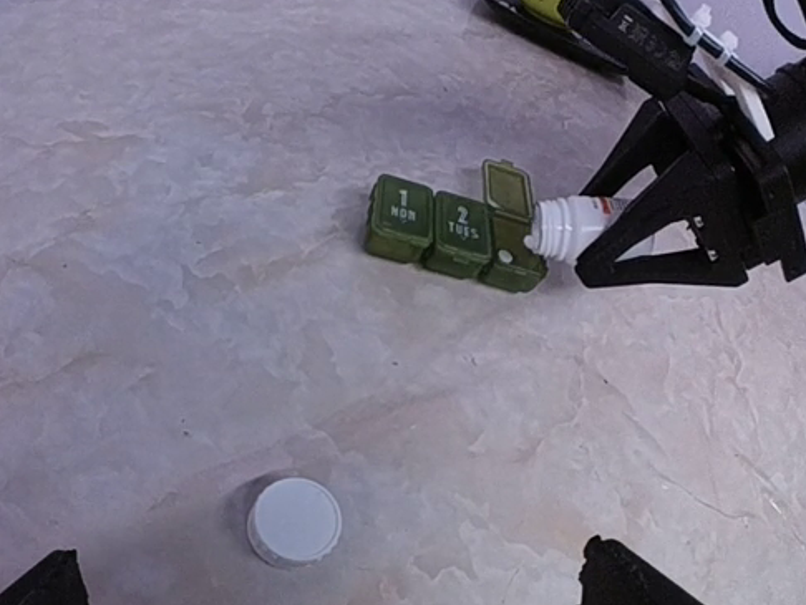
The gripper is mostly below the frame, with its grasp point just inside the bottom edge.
pre-approach TCP alignment for the white bottle = 10.7 centimeters to the right; 0.7 centimeters up
forward reach from the gripper tips to the white cap = 6.6 centimeters
the white cap lateral offset from jaws = 1.1 centimeters to the left
the white bottle distance along gripper axis = 17.3 centimeters
